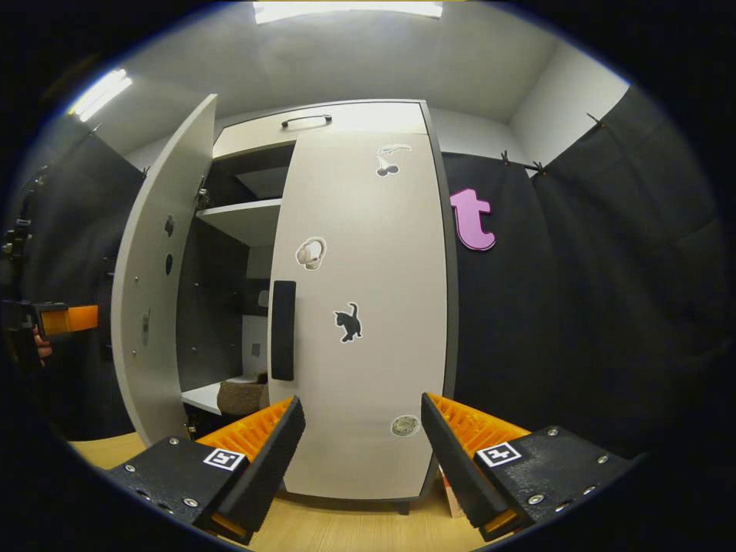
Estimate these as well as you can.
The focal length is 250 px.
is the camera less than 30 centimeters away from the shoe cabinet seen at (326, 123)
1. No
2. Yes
1. No
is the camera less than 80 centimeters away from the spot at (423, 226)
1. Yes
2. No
1. Yes
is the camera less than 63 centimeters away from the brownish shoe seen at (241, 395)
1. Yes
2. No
1. Yes
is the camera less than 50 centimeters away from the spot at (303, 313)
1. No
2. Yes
2. Yes
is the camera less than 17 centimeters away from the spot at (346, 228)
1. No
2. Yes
1. No
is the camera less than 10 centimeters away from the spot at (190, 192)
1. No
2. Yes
1. No
